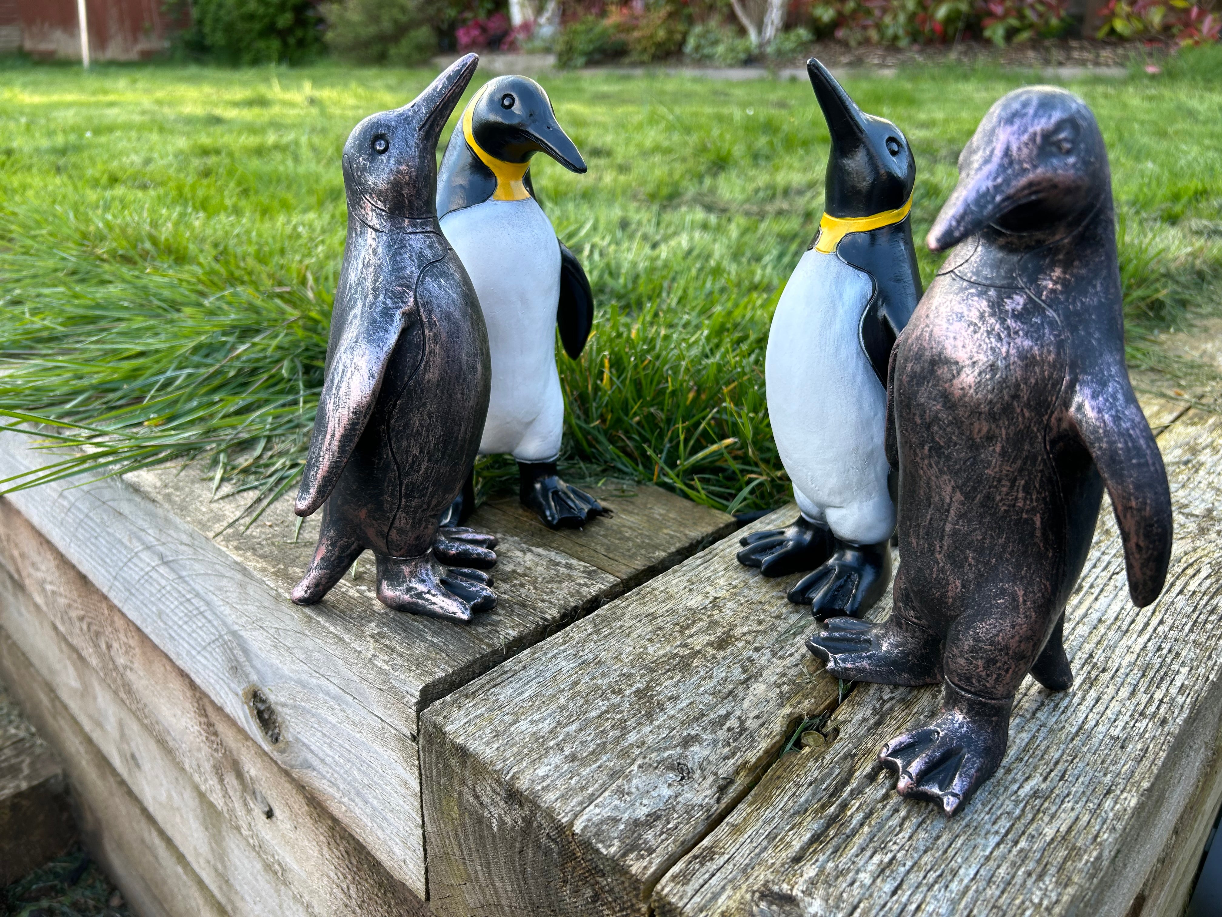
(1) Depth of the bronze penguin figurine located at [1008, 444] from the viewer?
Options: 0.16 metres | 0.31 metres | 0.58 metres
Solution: 0.58 metres
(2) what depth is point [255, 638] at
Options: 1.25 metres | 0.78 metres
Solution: 0.78 metres
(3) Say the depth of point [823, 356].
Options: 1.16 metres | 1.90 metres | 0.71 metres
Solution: 0.71 metres
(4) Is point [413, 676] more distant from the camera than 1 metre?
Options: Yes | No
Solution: No
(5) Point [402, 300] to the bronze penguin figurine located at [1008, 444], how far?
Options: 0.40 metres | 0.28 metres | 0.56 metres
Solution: 0.28 metres
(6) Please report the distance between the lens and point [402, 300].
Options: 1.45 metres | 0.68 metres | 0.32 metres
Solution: 0.68 metres
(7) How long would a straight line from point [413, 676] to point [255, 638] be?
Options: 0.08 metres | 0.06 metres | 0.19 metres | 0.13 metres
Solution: 0.13 metres
